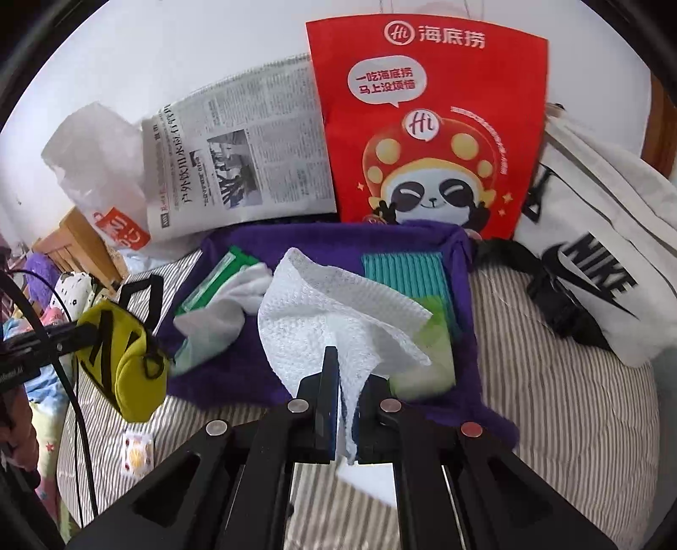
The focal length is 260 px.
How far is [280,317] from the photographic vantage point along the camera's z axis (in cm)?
12.2

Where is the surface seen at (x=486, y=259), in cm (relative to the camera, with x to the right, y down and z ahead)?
(17.9, -3.6, 29.1)

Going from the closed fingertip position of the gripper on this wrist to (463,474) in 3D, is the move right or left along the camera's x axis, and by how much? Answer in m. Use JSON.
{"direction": "right", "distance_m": 0.031}

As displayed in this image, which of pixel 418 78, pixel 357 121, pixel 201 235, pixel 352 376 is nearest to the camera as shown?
pixel 352 376

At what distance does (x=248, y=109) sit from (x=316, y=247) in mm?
193

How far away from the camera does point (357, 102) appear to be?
21.0 centimetres

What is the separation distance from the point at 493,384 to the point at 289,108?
1.133 ft

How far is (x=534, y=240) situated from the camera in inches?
9.60

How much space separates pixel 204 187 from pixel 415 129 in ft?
0.908

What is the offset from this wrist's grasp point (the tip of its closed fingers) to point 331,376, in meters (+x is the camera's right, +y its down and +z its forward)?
(-0.006, -0.004, -0.037)

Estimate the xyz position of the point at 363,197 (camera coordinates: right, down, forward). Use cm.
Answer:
(2.4, -10.6, 29.4)

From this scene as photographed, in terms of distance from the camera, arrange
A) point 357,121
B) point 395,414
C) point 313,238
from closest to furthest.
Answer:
point 395,414 < point 357,121 < point 313,238

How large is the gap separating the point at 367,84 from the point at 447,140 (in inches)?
3.79

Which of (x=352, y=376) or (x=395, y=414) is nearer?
(x=395, y=414)

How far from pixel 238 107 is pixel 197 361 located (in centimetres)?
27.6

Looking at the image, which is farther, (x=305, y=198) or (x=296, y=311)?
(x=305, y=198)

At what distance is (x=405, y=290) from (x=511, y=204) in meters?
0.167

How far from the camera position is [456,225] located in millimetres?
273

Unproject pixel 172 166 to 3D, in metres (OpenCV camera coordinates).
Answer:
(-0.240, -0.170, 0.278)

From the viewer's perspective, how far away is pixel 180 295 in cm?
28.2

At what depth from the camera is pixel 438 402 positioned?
0.583 feet

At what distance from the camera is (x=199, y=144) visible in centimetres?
26.4

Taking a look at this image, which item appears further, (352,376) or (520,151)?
(520,151)

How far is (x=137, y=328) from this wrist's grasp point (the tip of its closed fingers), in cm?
14.3

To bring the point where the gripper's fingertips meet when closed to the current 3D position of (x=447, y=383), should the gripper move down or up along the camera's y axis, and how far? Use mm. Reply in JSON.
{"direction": "down", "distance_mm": 39}

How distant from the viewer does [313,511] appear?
15.7 cm

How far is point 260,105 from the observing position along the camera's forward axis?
0.736 ft
